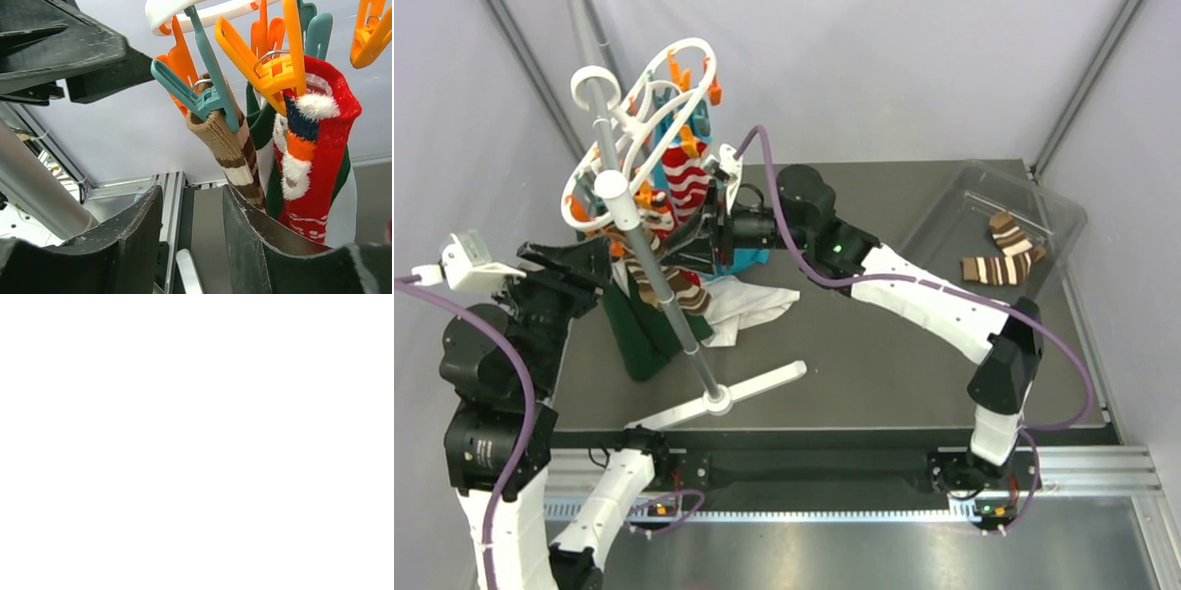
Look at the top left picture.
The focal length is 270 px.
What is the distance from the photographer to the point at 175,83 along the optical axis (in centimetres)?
15.0

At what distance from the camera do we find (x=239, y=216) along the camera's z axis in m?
0.10

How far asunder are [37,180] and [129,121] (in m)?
0.51

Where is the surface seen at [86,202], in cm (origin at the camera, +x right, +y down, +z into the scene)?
(-31.1, 15.9, 74.8)

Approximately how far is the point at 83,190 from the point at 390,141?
0.80 metres

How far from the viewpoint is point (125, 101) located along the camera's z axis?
0.59 meters

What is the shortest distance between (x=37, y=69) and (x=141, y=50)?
39.6cm

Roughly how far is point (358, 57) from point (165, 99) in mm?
452

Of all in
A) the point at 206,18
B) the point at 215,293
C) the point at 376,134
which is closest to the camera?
the point at 206,18

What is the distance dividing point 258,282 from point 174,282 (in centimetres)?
51.3

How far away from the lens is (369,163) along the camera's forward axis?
582 mm

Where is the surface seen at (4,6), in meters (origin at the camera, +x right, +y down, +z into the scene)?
(-0.100, -0.074, 0.141)

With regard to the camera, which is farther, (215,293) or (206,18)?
(215,293)

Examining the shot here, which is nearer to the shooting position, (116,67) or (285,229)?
(285,229)

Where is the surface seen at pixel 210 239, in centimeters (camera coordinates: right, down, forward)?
(3.2, 19.8, 56.2)

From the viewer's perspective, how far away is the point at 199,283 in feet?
1.61

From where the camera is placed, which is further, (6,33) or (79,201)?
(79,201)

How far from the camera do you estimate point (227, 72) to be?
1.738 feet

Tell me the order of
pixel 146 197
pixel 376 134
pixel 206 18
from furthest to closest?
1. pixel 376 134
2. pixel 206 18
3. pixel 146 197

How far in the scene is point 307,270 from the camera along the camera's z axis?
44 mm

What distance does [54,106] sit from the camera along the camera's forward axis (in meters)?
0.61

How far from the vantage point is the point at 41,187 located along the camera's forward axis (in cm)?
12.8

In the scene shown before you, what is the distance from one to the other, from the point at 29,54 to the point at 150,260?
0.401 feet
